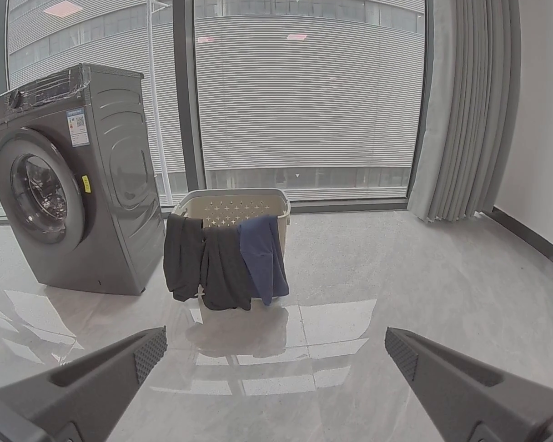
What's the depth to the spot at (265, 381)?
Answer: 0.582 m
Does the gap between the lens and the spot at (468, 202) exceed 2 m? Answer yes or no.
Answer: No
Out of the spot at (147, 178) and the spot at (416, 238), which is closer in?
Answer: The spot at (147, 178)
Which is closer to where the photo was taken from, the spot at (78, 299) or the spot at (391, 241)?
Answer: The spot at (78, 299)
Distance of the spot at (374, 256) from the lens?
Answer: 1.093 m
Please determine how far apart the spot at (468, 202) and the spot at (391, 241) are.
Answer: 0.736 m
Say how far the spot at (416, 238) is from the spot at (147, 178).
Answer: 1.414 m
